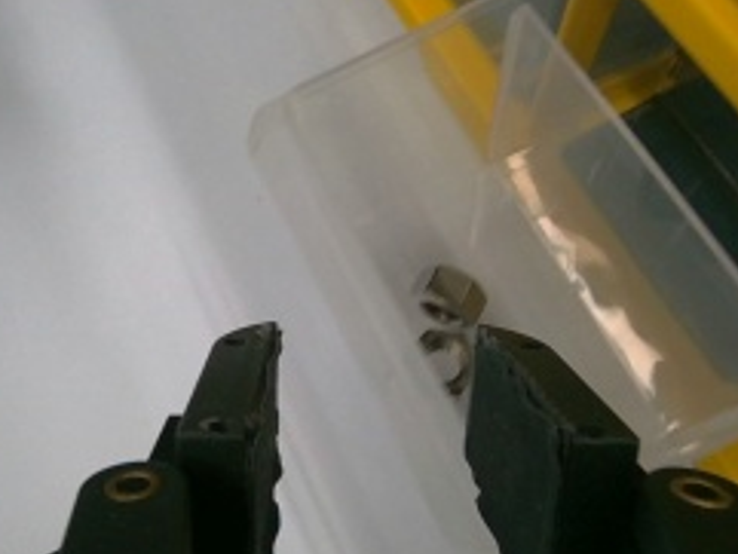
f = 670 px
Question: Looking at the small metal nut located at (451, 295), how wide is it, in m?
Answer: about 0.024 metres

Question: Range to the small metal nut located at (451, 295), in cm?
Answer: about 24.6 centimetres

